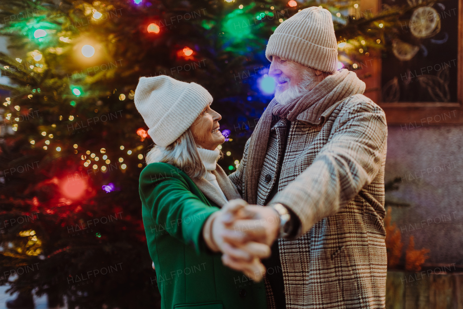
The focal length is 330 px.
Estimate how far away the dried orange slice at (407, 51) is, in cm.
359.4
